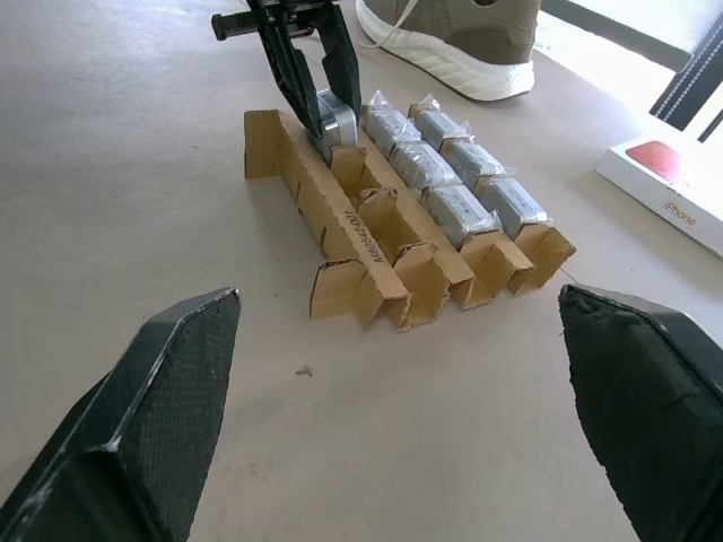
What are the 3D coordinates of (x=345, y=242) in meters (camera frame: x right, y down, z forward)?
(-0.007, -0.013, 0.243)

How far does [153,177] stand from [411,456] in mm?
232

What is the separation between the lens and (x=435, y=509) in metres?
0.184

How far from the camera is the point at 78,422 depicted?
5.8 centimetres

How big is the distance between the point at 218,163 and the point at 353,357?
0.177m

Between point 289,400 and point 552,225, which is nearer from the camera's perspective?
point 289,400

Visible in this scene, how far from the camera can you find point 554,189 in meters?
0.390

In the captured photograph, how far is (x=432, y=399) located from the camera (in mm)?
220

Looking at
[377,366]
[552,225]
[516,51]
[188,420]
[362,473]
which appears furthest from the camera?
[516,51]

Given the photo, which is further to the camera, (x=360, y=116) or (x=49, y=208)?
(x=360, y=116)

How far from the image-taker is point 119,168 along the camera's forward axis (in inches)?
11.51

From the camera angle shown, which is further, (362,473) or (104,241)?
(104,241)

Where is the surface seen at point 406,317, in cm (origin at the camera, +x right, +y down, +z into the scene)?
(2.6, 2.9, 24.9)

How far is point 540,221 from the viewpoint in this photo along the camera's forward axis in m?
0.277

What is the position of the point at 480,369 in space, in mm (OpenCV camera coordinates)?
(65, 55, 239)

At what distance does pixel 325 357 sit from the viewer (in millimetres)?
226

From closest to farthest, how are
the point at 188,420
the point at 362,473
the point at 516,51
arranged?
the point at 188,420
the point at 362,473
the point at 516,51

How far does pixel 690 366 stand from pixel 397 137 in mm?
261

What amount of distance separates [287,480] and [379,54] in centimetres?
47.0

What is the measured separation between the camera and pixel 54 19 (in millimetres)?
423

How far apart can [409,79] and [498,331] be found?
1.069 feet

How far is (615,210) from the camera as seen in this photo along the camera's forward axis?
1.267 ft

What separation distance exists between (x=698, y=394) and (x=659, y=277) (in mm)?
322
